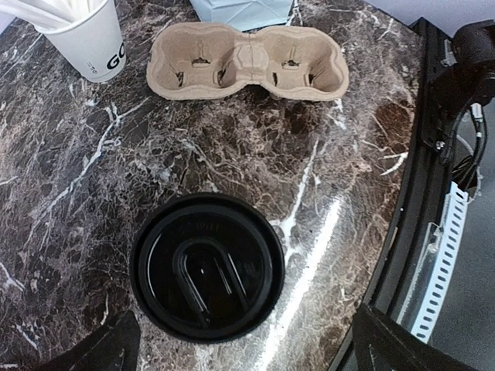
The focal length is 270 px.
What translation vector, in millimeters, points from the camera to the black lid? Axes: x right, y up, z backward.

(-18, -37, -133)

Report the vector from the camera to the cup as three numbers in millimeters, with axes x right, y up, z backward.

(-151, 143, -208)

